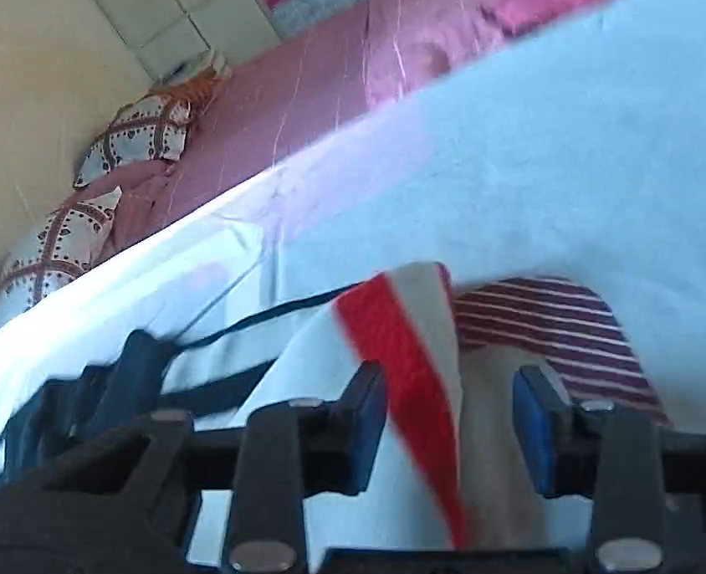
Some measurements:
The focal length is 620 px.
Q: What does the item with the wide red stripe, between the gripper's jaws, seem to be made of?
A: Soft fabric
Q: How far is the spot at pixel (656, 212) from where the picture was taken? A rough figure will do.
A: 7 inches
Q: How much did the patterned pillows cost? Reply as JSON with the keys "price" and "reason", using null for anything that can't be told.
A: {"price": null, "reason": "The photo doesn't show what the pillows cost."}
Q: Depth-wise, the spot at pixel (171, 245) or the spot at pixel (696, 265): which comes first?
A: The spot at pixel (696, 265)
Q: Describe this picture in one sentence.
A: A black gripper is held over several pieces of cloth, some of them striped, lying on a pale surface, with a pink-covered bed and patterned pillows in the background.
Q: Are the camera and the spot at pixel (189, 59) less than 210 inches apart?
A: Yes
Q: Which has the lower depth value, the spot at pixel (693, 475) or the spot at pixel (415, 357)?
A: The spot at pixel (693, 475)
